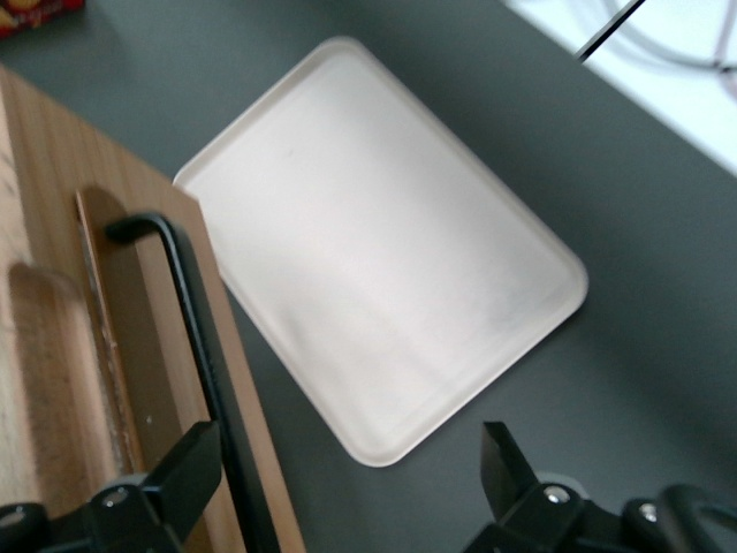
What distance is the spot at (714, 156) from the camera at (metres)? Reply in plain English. About 0.406 meters from the camera.
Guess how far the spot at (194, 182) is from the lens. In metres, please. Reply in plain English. Estimated at 0.501 meters.
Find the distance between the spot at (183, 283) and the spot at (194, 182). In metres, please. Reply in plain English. About 0.353 meters.
